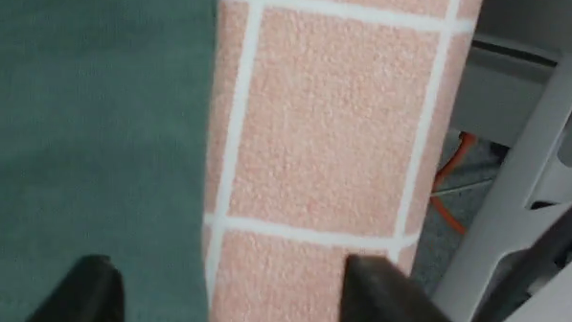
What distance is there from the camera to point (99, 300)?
0.099 metres

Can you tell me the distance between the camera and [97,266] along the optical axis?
109 mm

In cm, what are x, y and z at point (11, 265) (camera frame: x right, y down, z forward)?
(-5.4, 2.1, 17.0)

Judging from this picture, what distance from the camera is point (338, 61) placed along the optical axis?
0.556 ft

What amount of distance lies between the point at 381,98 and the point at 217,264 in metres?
0.048

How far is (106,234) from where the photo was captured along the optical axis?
17.1 centimetres

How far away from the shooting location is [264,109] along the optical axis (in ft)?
0.558

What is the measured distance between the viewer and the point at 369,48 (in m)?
0.170

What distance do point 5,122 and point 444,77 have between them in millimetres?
86

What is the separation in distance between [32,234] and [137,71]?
39mm

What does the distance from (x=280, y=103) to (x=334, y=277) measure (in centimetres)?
4.1

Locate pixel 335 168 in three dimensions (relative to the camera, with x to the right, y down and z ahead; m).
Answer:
(0.010, 0.001, 0.177)

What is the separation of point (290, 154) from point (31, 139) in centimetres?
5.1

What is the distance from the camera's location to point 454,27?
0.172 metres

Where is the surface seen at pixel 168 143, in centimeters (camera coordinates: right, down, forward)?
(-2.3, -0.3, 16.8)

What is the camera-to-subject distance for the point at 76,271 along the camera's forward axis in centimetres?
10.8

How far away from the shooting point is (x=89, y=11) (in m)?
0.157

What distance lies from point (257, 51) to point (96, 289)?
76 mm
